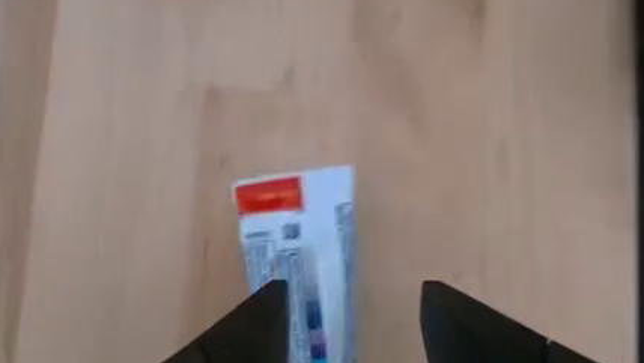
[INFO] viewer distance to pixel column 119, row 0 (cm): 15
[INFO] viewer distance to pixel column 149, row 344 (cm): 14
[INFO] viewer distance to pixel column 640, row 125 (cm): 17
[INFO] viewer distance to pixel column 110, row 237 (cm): 14
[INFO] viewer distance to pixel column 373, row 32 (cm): 17
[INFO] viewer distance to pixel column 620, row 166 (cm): 17
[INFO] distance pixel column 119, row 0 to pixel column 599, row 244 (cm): 18
